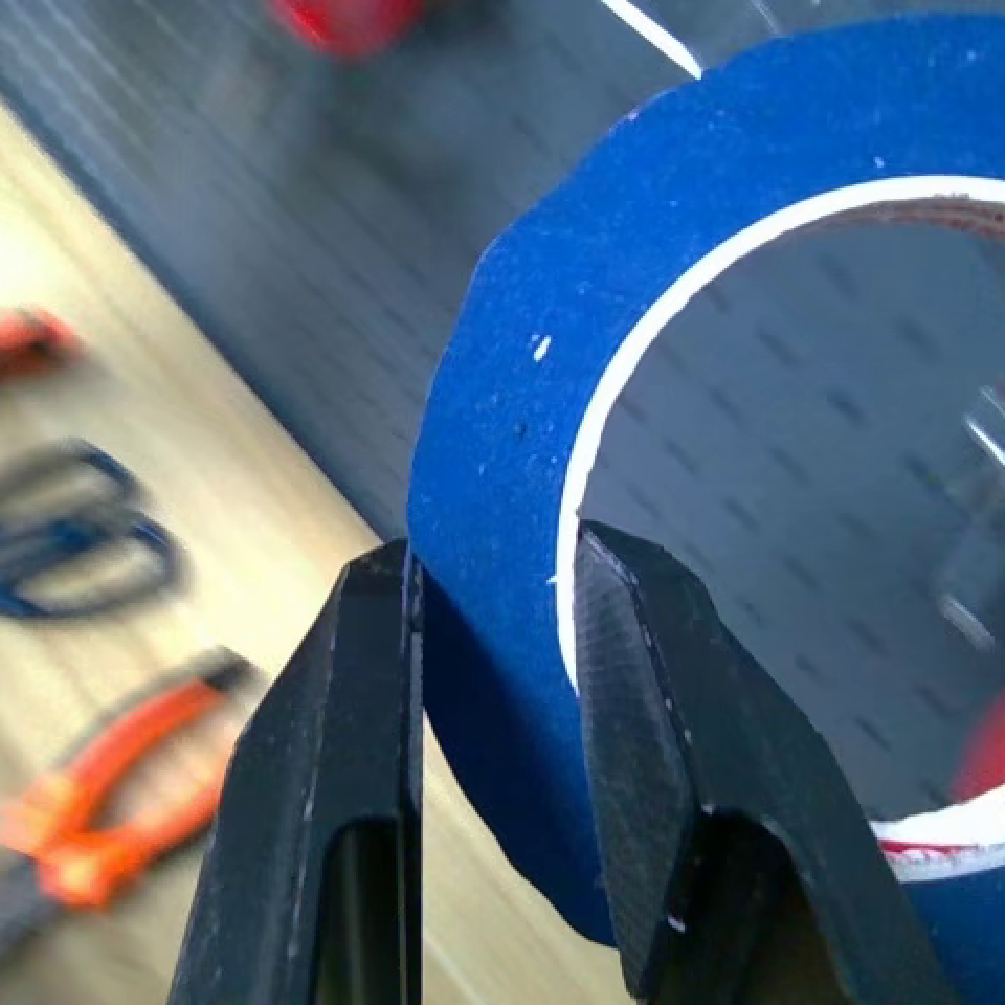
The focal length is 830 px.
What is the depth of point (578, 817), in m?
0.091
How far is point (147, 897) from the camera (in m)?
0.279
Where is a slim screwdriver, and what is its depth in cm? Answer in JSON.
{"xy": [3, 346], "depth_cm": 39.1}
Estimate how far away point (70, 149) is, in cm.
52.1
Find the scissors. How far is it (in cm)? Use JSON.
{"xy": [70, 867], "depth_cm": 27.2}
